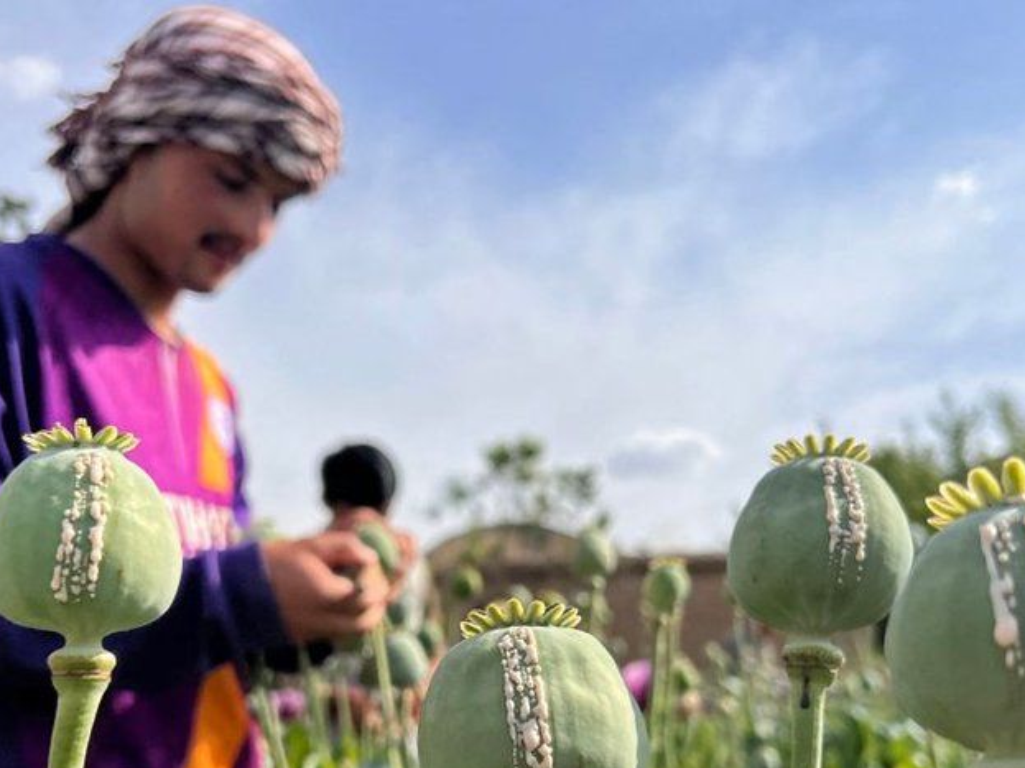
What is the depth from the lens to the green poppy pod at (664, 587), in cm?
131.5
